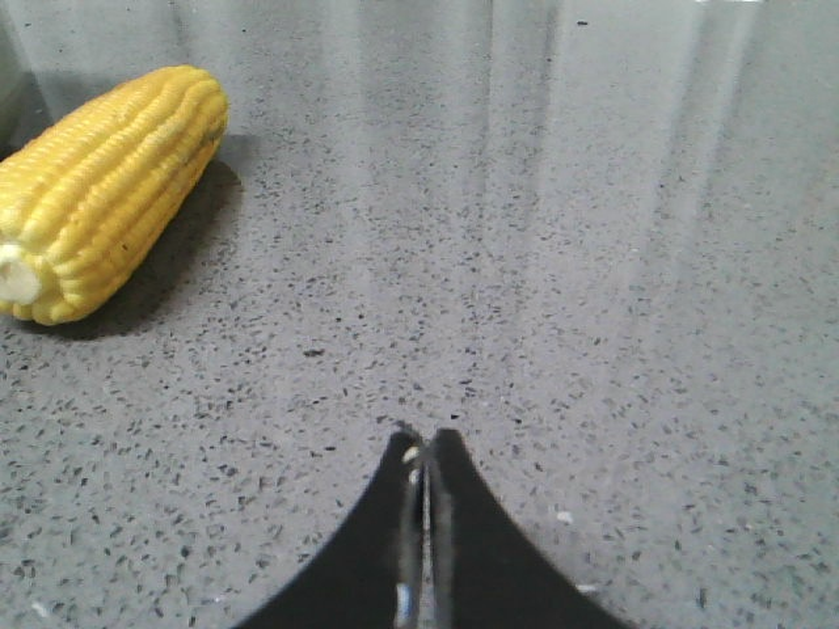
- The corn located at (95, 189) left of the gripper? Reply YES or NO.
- YES
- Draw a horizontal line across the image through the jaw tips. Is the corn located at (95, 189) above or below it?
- Above.
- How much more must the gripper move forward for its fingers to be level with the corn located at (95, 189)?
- 0.101 m forward.
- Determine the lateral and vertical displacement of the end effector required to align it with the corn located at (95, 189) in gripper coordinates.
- 0.100 m left and 0.033 m up.
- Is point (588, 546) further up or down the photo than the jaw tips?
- Down.
